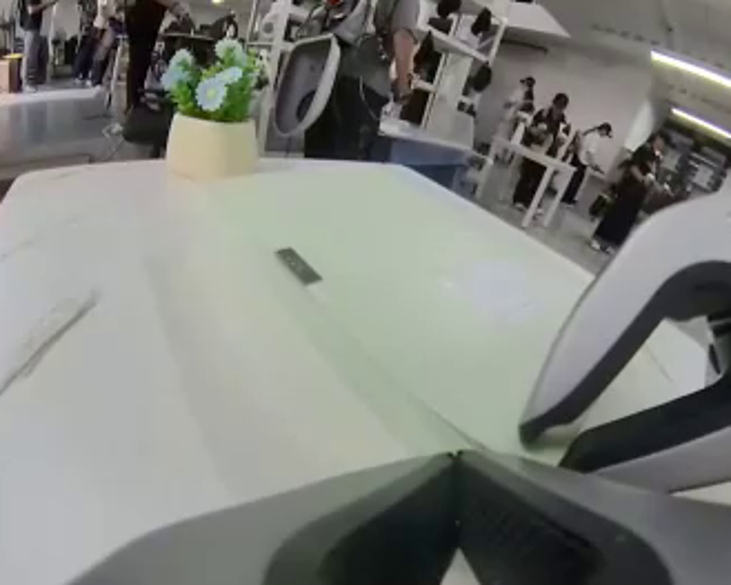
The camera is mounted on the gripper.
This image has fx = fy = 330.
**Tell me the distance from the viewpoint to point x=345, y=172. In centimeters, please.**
60.1 centimeters

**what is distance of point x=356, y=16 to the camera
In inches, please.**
47.8 inches

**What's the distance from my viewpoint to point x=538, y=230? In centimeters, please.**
331.4 centimeters

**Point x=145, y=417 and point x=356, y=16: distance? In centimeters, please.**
162.3 centimeters

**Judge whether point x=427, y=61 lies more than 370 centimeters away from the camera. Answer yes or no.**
No

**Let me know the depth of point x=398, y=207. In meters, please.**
0.500 meters

